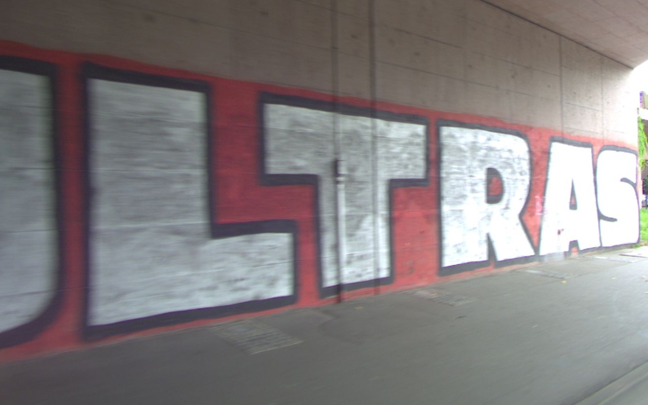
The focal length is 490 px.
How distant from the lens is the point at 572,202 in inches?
378

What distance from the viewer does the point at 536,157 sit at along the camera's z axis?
879cm

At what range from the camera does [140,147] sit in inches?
188

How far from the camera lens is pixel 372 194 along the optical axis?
6.47 metres

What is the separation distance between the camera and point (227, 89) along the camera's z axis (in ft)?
17.4

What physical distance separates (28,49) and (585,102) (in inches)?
392

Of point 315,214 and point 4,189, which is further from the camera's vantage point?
point 315,214

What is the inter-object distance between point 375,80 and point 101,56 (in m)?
3.35

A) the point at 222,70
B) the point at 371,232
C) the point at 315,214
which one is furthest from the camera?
the point at 371,232

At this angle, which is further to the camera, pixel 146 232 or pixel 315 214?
pixel 315 214

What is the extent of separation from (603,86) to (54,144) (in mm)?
10884

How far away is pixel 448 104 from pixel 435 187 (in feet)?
4.21

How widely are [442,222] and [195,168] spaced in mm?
3839

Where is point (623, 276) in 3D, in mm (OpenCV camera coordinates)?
(4757, 1140, 7318)

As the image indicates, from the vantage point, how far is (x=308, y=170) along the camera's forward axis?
5.85 meters

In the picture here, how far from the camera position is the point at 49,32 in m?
4.37

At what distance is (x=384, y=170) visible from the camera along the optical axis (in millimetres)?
6597

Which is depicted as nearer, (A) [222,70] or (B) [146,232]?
(B) [146,232]

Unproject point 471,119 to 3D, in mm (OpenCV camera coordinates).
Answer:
(2385, -1280, 7607)

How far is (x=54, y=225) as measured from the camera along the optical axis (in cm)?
438

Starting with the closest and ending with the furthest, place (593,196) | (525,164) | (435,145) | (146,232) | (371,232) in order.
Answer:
(146,232)
(371,232)
(435,145)
(525,164)
(593,196)

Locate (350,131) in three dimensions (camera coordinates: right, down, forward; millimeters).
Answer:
(357, -884, 6244)

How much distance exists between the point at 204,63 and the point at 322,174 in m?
1.84
